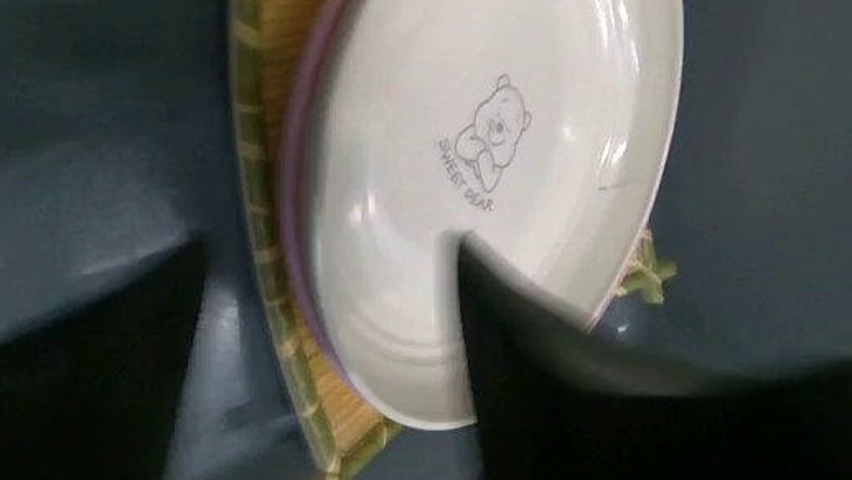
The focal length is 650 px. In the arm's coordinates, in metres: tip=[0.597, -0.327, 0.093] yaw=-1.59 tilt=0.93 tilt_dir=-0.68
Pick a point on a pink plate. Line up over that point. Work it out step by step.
Pink plate: at (294, 152)
Spot straight below the gripper: (203, 188)
Error right in the picture ≈ 0.013 m
Error up in the picture ≈ 0.014 m
Picture right, in the arm's axes = (cos(yaw), sin(yaw)) = (cos(-1.59), sin(-1.59)) = (-0.019, -1.000)
Picture up, in the arm's axes = (-sin(yaw), cos(yaw)) = (1.000, -0.019)
Move = error right × picture right + error up × picture up = 0.013 × (-0.019, -1.000) + 0.014 × (1.000, -0.019) = (0.014, -0.013) m
New position = tip + move = (0.597, -0.327) + (0.014, -0.013) = (0.611, -0.340) m
Distance to move = √(0.014² + (-0.013)²) = 0.019 m
Lined up before the move (within 0.02 m)? 0.019 < 0.02, so yes
